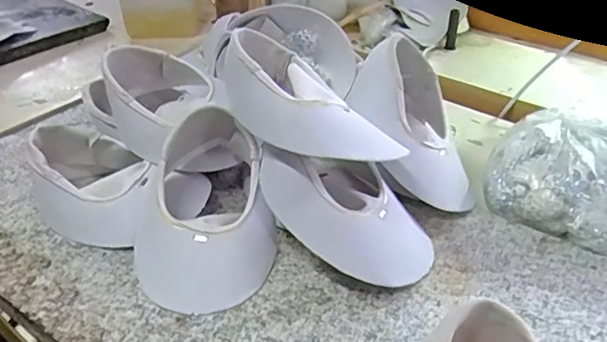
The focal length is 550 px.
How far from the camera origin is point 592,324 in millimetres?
376

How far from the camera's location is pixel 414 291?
1.315 feet

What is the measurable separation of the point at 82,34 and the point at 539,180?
2.153ft

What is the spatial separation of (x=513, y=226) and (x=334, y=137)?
0.618ft

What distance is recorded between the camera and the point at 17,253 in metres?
0.434

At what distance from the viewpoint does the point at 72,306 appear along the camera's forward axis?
1.280 ft

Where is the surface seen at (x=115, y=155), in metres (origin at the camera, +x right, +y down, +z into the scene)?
(-0.169, -0.014, 0.498)

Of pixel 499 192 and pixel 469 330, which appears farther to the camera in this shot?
pixel 499 192

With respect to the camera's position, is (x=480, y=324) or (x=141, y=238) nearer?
(x=480, y=324)

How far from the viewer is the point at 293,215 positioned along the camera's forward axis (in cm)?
38.8

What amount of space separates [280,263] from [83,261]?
0.499 ft

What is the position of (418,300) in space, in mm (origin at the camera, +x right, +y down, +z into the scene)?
(81, 92, 393)

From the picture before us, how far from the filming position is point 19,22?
0.799 metres

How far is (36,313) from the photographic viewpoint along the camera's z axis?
385 mm

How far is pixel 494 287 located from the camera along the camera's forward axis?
40.5 cm

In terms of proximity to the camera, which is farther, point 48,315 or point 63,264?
point 63,264

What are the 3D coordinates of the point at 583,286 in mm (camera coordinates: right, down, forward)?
(204, 84, 404)

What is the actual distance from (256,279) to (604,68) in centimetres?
59.0

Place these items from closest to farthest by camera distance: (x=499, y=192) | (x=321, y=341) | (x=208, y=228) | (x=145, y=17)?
1. (x=321, y=341)
2. (x=208, y=228)
3. (x=499, y=192)
4. (x=145, y=17)

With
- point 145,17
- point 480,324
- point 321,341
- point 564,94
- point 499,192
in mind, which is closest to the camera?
point 480,324

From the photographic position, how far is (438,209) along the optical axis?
0.473 meters

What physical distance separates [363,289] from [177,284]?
134 mm

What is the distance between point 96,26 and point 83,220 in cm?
46.6
